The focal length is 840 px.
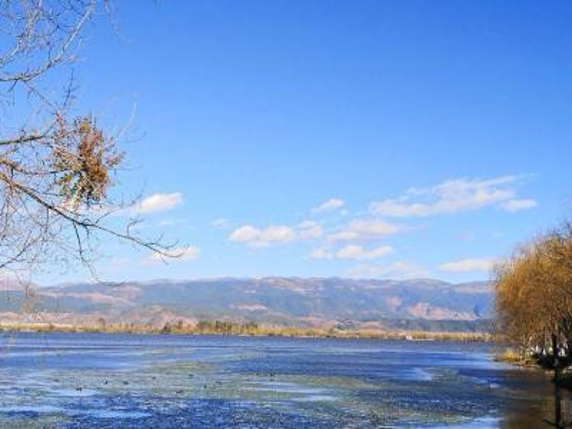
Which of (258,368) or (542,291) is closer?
(542,291)

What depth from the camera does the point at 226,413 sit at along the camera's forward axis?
113ft

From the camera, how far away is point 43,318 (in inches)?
294

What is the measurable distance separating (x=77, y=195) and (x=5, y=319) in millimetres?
4280

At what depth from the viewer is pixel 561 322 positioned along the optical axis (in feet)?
195

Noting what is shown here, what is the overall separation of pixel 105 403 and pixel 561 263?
26.5 meters

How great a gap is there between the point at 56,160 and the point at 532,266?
60.2 metres

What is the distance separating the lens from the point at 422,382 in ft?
203

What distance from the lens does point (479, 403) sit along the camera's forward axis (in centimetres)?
4368

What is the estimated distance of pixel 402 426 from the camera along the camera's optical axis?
3241 centimetres

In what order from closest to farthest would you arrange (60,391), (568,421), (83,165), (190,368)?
(83,165)
(568,421)
(60,391)
(190,368)

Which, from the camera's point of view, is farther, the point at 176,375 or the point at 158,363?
the point at 158,363

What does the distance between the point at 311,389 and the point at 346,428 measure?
61.0ft

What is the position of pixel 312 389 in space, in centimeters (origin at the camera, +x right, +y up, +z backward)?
(155, -1031, -4960)

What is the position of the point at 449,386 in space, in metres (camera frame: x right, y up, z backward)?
(11.05, -11.64, -57.14)

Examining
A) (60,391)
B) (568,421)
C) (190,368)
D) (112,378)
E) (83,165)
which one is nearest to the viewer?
(83,165)

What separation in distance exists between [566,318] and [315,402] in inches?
930

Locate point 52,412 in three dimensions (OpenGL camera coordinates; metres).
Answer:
(-9.14, -7.74, -32.76)

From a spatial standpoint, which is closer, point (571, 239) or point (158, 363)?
point (571, 239)

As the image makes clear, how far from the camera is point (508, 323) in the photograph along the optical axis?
72844mm

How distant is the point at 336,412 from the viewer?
36.6 metres

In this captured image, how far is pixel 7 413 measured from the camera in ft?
103

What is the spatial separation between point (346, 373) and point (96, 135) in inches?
2618
